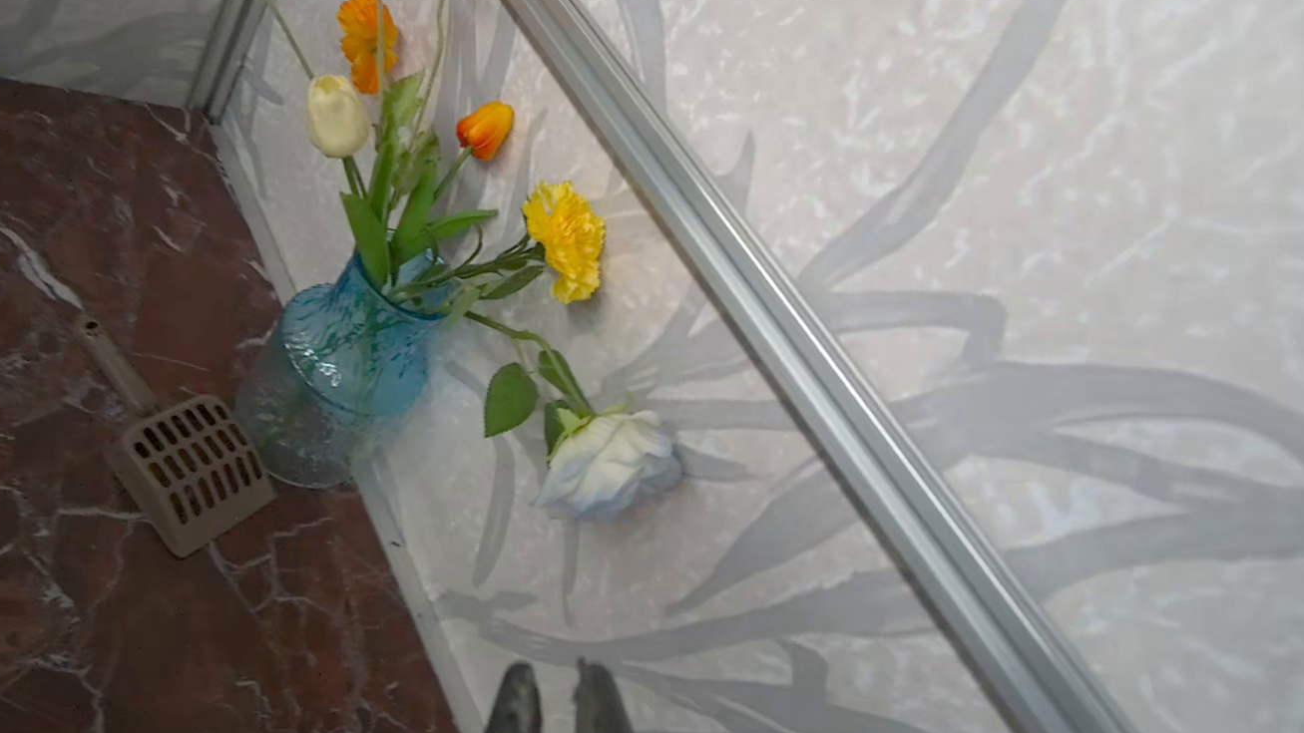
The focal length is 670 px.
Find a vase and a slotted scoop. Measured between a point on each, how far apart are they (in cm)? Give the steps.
Vase: pixel (338, 376), depth ≈ 50.2 cm
Slotted scoop: pixel (186, 464), depth ≈ 49.7 cm
Offset across the image ≈ 12.6 cm
Depth offset = 50.2 - 49.7 = 0.5 cm
Total distance = √(offset across the image² + depth offset²) = √(12.6² + 0.5²) = 12.6 cm
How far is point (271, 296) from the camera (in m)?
0.66
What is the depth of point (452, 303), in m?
0.48
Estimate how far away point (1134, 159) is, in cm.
28.9
